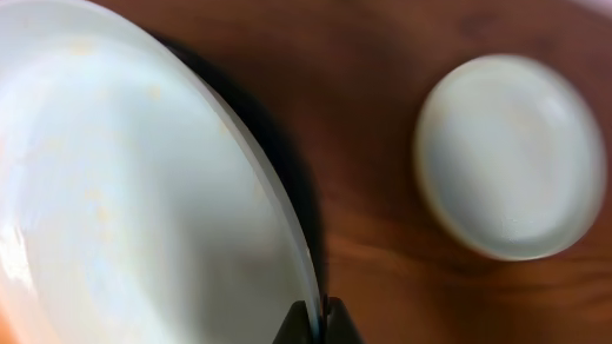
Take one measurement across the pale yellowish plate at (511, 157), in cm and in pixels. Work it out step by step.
Real size ≈ 19.3 cm
Edges: (510, 55), (510, 259)
Apparent size = 259 - 55 = 204 px
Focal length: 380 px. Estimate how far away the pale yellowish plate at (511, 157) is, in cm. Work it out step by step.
Depth = focal length * real size / apparent size = 380 * 19.3 / 204 = 36.0 cm
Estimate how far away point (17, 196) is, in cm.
11.9
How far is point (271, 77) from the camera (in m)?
0.326
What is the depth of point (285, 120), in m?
0.323
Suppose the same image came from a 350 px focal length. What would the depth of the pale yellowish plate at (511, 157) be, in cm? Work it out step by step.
Depth = focal length * real size / apparent size = 350 * 19.3 / 204 = 33.1 cm
